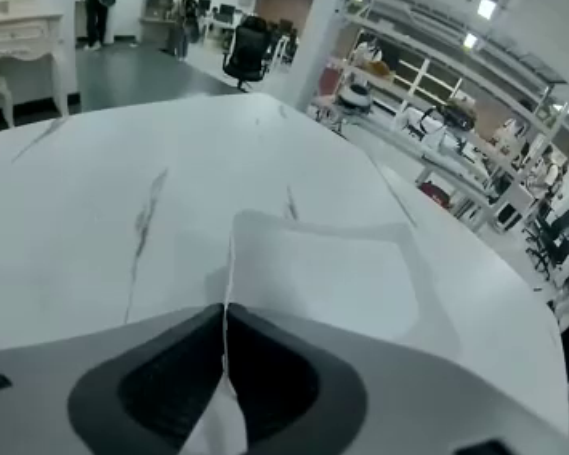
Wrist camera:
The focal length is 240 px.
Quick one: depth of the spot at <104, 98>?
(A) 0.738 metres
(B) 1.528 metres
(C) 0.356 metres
(B)
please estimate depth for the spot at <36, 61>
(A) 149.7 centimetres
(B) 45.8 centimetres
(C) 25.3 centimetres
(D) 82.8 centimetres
(D)
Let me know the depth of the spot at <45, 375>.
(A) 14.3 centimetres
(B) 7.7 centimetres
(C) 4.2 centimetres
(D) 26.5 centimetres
(B)
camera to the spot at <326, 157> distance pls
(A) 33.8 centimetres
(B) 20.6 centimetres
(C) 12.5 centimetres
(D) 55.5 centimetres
(A)
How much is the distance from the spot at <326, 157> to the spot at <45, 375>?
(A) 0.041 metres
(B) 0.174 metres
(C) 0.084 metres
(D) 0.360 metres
(D)
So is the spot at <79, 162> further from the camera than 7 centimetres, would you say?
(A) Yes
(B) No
(A)
